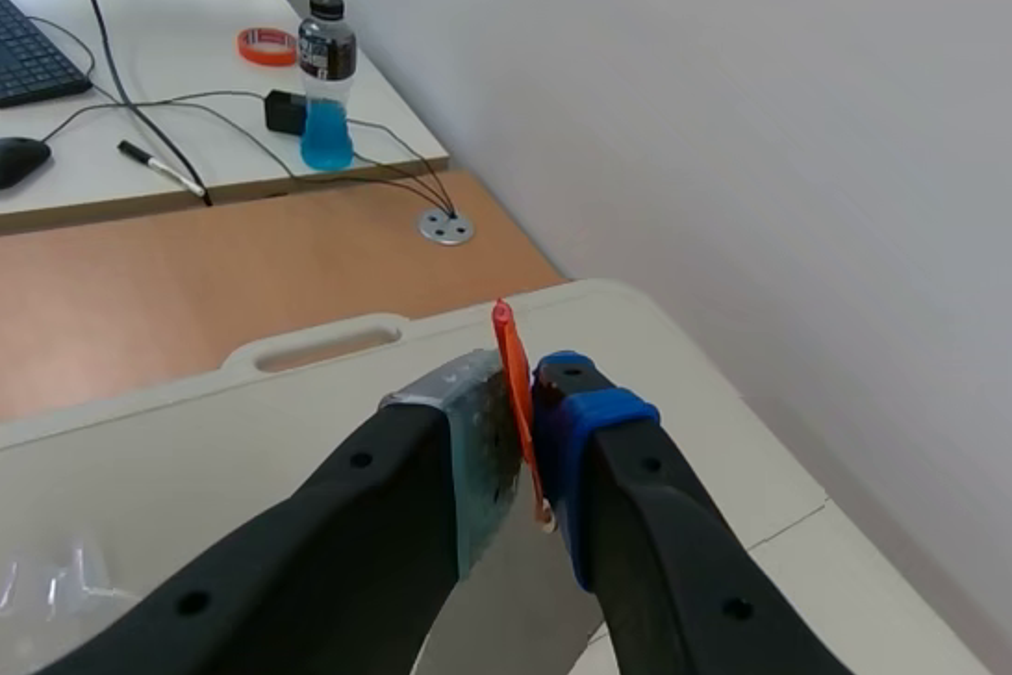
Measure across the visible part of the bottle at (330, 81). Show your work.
Actual size ≈ 5.7 cm
Edge pixels: (304, 81), (351, 81)
Size in the image = 351 − 304 = 47 px
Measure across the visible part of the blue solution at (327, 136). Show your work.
Actual size ≈ 8.8 cm
Edge pixels: (327, 101), (327, 169)
Size in the image = 169 − 101 = 68 px
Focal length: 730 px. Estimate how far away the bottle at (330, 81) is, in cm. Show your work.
Distance from the camera = focal length × actual size ÷ size in the image = 730 × 5.7 ÷ 47 = 88.5 cm
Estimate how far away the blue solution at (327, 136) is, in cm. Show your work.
Distance from the camera = focal length × actual size ÷ size in the image = 730 × 8.8 ÷ 68 = 94.5 cm
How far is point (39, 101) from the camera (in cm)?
90.4
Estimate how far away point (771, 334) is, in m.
0.711
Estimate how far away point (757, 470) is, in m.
0.528
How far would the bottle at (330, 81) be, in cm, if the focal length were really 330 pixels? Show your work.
Distance from the camera = focal length × actual size ÷ size in the image = 330 × 5.7 ÷ 47 = 40.0 cm
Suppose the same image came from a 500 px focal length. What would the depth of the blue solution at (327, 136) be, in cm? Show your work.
Distance from the camera = focal length × actual size ÷ size in the image = 500 × 8.8 ÷ 68 = 64.7 cm
